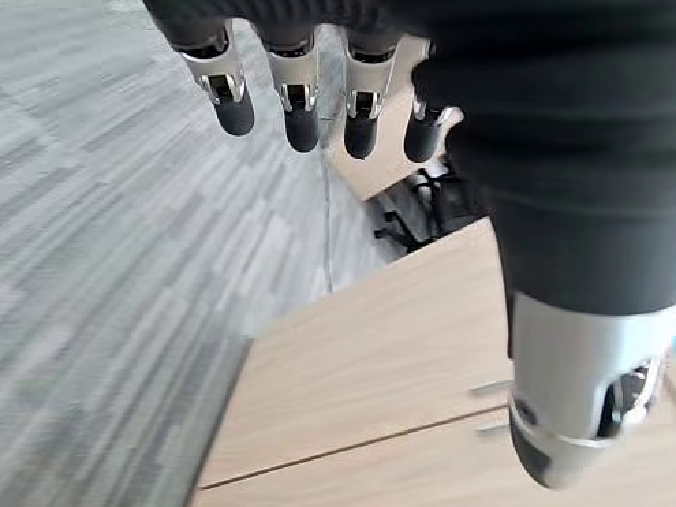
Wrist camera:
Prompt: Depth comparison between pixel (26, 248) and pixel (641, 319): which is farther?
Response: pixel (26, 248)

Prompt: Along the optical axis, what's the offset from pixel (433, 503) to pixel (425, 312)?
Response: 25.1 centimeters

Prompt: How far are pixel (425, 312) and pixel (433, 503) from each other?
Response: 31.8 centimeters

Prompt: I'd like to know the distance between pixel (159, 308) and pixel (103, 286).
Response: 12.8 centimeters

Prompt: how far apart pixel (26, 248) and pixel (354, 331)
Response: 62.4 centimeters

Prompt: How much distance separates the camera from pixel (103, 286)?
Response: 85.1 centimeters

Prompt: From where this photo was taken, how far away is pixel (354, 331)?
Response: 85.3 centimeters

